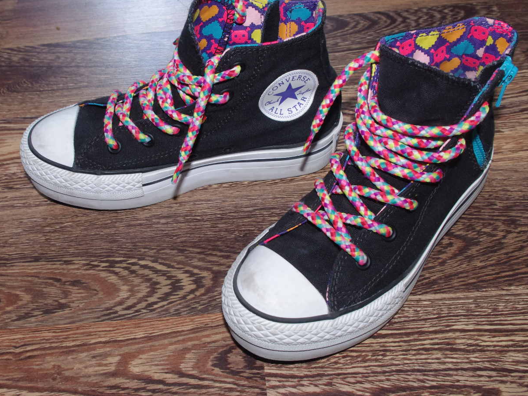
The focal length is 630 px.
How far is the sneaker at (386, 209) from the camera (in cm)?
37.3
